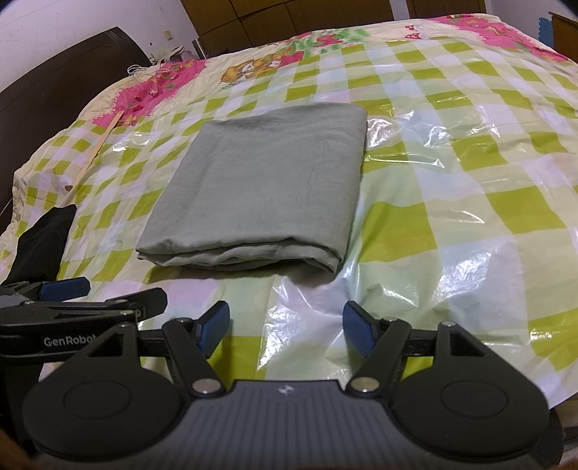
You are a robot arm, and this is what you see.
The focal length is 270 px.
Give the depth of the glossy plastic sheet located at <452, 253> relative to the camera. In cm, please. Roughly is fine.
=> 15 centimeters
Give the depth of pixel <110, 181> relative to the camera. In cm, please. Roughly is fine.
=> 50 centimeters
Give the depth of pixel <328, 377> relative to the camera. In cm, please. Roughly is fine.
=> 14 centimeters
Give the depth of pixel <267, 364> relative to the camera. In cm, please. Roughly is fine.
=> 15 centimeters
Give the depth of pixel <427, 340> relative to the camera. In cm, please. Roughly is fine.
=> 8 centimeters
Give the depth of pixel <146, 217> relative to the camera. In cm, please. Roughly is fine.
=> 33 centimeters
